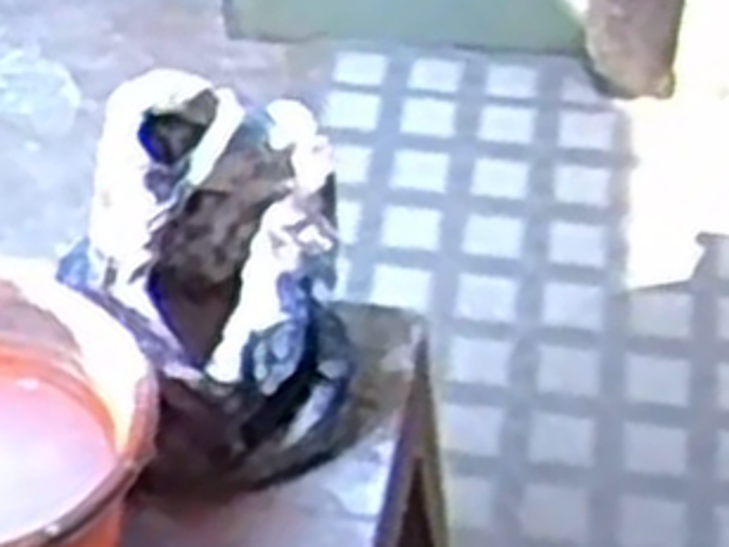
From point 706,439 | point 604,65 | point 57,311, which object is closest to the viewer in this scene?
point 57,311

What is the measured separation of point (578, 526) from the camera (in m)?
1.905

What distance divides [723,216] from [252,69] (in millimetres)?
643

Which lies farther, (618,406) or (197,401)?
(618,406)

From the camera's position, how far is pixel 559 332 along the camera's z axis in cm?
208.2

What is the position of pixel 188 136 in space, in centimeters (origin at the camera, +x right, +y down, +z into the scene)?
(-13.2, -10.3, 139.4)

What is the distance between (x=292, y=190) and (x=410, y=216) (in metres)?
0.746

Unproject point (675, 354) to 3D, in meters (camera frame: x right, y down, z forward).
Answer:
(0.337, 0.088, 2.060)

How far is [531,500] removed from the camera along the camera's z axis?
6.332ft

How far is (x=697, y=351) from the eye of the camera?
2.061 m

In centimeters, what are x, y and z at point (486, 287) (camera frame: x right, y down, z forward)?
(13.7, 1.6, 212.4)

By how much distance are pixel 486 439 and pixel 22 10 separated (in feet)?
3.102

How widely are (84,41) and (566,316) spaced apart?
0.792m

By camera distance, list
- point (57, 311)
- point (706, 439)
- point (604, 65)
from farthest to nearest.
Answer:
point (604, 65), point (706, 439), point (57, 311)

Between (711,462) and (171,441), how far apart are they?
2.395 feet

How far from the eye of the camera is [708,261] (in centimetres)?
212.9

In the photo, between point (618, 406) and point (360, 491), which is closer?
point (360, 491)

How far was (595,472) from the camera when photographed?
195.4cm

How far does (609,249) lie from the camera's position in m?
2.136

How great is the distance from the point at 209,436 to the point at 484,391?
68.8cm

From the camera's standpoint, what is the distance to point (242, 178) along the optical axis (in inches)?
56.47

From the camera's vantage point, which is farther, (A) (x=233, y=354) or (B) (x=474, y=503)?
(B) (x=474, y=503)

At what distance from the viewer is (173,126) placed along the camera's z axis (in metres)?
1.381
